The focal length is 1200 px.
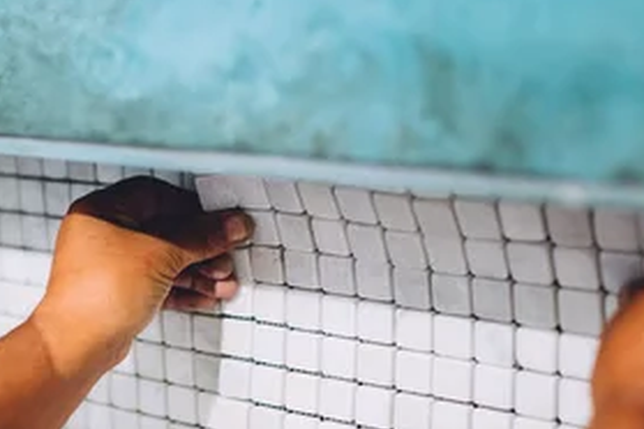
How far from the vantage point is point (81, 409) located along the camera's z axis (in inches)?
46.5

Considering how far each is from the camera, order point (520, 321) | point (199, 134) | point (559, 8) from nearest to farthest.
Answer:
point (559, 8) → point (199, 134) → point (520, 321)

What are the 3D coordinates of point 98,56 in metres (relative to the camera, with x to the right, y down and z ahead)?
(-0.15, -0.10, 0.79)

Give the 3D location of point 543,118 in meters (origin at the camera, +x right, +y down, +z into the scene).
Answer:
(0.11, -0.05, 0.63)

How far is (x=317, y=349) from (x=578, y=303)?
24cm

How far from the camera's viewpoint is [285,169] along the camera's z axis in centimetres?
72

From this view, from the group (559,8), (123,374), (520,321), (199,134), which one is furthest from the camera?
(123,374)

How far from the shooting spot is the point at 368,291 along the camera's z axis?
969mm

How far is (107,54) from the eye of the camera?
30.8 inches

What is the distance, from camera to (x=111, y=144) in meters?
0.79

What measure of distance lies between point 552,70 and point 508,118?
0.04 metres

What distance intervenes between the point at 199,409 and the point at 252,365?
81 millimetres

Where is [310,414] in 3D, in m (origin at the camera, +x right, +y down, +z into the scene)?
(-0.01, 0.17, 1.02)

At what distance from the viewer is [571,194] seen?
629 mm

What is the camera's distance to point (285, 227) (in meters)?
1.00

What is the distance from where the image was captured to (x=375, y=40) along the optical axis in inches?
26.5

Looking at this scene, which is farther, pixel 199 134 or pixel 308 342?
pixel 308 342

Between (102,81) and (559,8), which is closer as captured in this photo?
(559,8)

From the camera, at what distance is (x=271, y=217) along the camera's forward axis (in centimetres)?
100

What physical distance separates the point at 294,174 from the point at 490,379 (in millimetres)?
290

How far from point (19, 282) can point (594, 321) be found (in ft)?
1.95

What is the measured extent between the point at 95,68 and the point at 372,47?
211 mm
